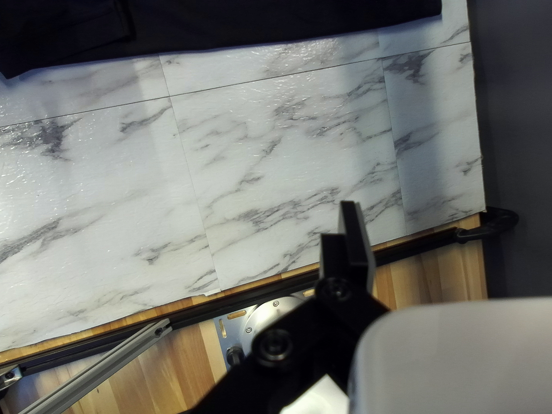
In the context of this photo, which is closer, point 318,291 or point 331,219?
point 318,291

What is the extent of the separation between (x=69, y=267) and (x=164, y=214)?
0.444 feet

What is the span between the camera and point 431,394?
64 millimetres

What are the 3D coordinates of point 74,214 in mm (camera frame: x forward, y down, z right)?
(527, 9, -253)

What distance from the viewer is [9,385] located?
1.717 ft

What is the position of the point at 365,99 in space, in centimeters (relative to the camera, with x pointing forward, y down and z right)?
(58.7, -15.8, 13.1)

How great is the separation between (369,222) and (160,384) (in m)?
0.391

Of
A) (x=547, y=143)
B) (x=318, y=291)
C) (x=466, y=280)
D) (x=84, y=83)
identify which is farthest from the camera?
(x=466, y=280)

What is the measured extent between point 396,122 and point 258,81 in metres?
0.217

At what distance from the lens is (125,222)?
54.2 centimetres

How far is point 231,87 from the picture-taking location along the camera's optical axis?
544 millimetres

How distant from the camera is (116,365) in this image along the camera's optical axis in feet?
1.573

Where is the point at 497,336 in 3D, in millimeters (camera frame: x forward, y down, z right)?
(70, 23, 40)

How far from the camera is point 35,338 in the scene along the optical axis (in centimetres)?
54.1

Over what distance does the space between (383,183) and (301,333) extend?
0.545 meters

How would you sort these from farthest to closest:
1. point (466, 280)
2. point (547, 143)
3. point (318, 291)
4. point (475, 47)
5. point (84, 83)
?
1. point (466, 280)
2. point (475, 47)
3. point (547, 143)
4. point (84, 83)
5. point (318, 291)

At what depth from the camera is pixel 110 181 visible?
1.739 ft

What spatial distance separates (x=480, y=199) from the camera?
660 mm

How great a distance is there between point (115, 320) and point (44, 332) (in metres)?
0.085

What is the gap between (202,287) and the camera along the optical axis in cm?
57.9

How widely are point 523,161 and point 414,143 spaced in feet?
0.572

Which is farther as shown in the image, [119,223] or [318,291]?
[119,223]

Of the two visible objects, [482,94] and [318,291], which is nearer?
[318,291]
